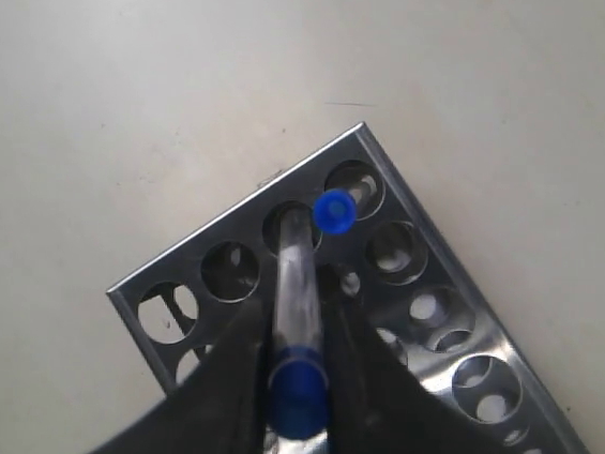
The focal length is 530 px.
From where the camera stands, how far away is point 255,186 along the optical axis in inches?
10.60

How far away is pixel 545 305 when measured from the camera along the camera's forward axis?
0.257 meters

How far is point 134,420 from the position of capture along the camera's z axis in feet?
0.903

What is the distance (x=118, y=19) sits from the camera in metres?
0.277

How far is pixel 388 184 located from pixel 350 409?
0.355 ft

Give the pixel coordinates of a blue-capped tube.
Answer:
(295, 282)

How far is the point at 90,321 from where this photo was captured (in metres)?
0.278

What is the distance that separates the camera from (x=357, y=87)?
265 millimetres

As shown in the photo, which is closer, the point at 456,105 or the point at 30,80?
the point at 456,105

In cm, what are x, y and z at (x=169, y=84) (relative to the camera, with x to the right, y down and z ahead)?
(-7.0, -7.5, 27.4)

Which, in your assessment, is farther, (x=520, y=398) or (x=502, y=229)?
(x=502, y=229)

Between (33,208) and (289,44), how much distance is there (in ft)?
0.524

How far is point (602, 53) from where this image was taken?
25.4 cm

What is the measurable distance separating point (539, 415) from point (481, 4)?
0.631ft

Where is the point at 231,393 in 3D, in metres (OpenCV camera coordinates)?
(-0.010, 0.024, 0.079)

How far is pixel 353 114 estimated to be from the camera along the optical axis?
0.869 ft

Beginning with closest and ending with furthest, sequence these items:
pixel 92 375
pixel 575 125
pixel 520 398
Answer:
pixel 520 398 < pixel 575 125 < pixel 92 375

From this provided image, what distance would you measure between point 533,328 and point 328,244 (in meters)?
0.135
